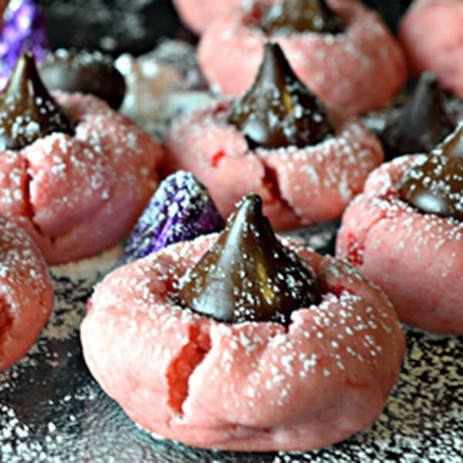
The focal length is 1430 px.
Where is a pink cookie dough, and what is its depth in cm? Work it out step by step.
Location: (242, 357)
Edge pixels: (82, 343), (397, 371)
Size in the image = √((397 - 82)² + (371 - 343)²) = 316 px
Actual size ≈ 4.7 cm
Depth = focal length × actual size / size in the image = 1430 × 4.7 / 316 = 21.3 cm
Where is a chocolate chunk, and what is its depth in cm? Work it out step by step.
Location: (248, 273)
Edge pixels: (184, 278), (313, 272)
Size in the image = √((313 - 184)² + (278 - 272)²) = 129 px
Actual size ≈ 2.0 cm
Depth = focal length × actual size / size in the image = 1430 × 2.0 / 129 = 22.2 cm
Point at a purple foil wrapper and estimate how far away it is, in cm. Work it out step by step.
Location: (174, 216)
Edge pixels: (124, 255), (207, 190)
Size in the image = √((207 - 124)² + (255 - 190)²) = 105 px
Actual size ≈ 1.8 cm
Depth = focal length × actual size / size in the image = 1430 × 1.8 / 105 = 24.5 cm
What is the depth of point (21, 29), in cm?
33.4
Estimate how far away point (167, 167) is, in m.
0.284
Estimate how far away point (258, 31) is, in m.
0.325
